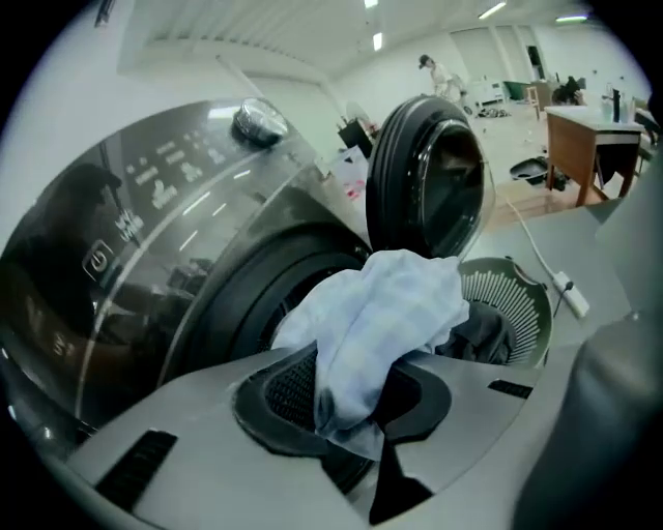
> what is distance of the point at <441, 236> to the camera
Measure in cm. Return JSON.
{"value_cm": 33.5}
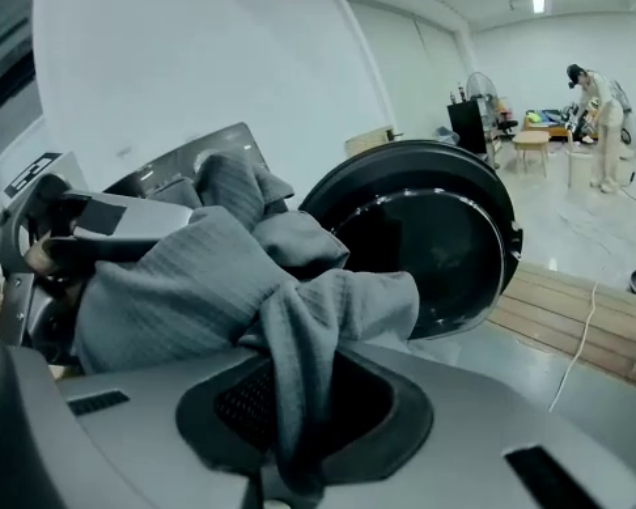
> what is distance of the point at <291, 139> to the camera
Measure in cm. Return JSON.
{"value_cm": 116.3}
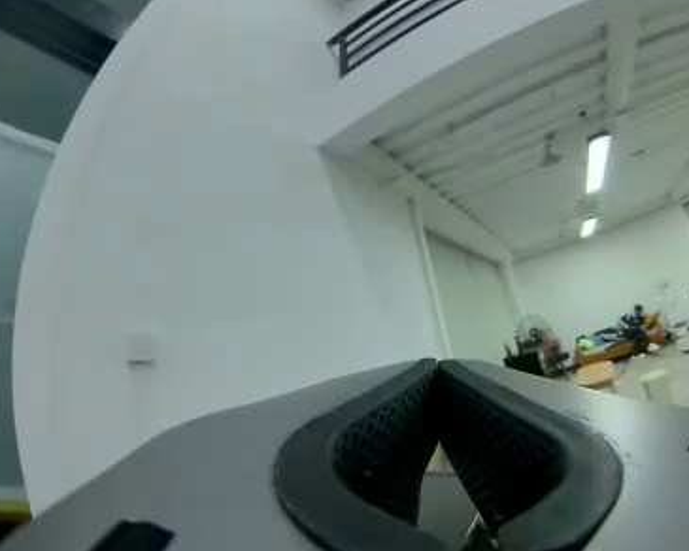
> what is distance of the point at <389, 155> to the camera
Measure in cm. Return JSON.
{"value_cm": 225.9}
